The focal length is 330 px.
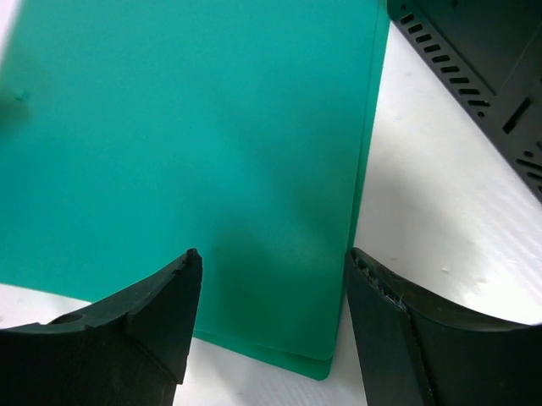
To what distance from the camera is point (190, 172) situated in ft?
0.579

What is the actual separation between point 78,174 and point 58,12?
0.411 ft

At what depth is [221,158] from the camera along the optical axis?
17.2cm

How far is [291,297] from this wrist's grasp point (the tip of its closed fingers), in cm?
2.1

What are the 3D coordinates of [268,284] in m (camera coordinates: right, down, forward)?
(-0.003, 0.037, 0.156)

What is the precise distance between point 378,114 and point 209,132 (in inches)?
3.38

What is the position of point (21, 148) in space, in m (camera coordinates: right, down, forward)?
(-0.166, -0.037, 0.215)

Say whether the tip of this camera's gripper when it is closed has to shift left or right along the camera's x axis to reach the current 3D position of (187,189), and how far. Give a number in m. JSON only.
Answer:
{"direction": "left", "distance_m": 0.044}

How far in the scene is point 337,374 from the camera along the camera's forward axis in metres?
0.144

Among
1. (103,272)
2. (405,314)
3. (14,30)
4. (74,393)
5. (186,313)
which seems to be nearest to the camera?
(74,393)

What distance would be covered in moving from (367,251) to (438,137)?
59 mm

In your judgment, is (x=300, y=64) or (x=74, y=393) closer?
(x=74, y=393)

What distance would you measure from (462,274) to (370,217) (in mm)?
43

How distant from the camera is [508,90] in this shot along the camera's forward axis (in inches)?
4.72

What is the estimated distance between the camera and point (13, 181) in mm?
212

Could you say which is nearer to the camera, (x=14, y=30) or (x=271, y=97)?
(x=271, y=97)

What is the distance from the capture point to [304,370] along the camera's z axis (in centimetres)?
14.8

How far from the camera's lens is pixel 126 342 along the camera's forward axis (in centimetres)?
7.5

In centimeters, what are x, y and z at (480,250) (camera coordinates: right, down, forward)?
(8.3, 1.8, 13.4)

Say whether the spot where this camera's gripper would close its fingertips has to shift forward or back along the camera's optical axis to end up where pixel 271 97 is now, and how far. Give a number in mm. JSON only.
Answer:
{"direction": "forward", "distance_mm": 20}

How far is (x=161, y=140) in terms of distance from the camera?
0.186 m

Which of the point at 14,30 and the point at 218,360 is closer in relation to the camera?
the point at 218,360

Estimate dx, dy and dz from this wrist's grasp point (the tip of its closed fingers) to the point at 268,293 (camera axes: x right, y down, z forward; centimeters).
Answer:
(-0.1, 1.8, 0.6)

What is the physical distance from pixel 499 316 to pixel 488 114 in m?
0.080

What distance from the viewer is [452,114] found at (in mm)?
146

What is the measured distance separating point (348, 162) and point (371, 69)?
48 millimetres

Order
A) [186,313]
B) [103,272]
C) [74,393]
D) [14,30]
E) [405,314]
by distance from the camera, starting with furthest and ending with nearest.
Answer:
[14,30] > [103,272] > [186,313] > [405,314] > [74,393]
